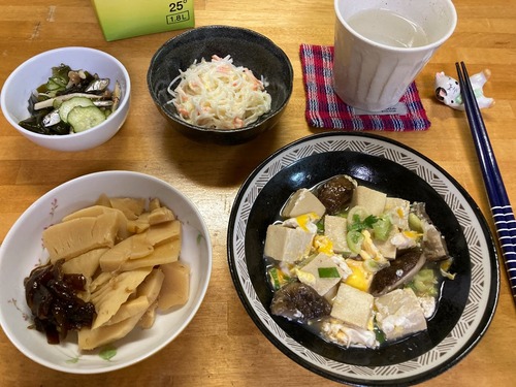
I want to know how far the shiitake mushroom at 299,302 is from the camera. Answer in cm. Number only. 49.4
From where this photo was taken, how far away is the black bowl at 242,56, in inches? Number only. 24.6
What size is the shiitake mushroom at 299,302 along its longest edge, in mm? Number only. 44
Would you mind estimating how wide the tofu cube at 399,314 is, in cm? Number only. 3.7
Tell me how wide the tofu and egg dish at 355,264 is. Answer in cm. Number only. 14.3
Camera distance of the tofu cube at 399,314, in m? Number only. 0.499
